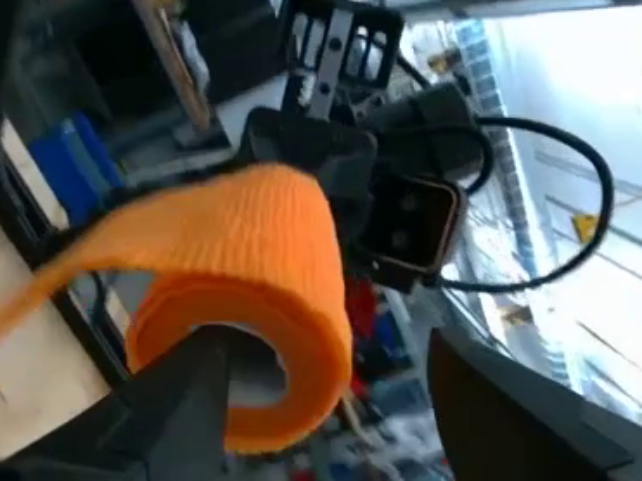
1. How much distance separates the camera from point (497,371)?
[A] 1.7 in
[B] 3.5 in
B
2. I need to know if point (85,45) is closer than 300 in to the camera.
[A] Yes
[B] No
A
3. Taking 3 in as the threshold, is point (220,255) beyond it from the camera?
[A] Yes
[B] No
A
